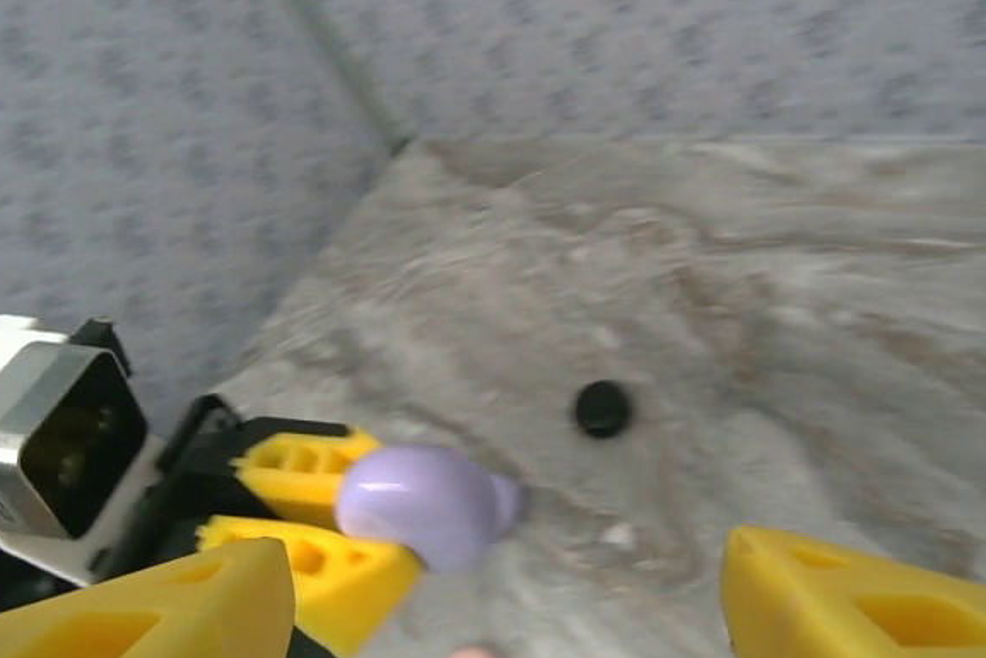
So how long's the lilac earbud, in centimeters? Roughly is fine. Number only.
5
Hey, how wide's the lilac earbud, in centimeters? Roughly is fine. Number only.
3
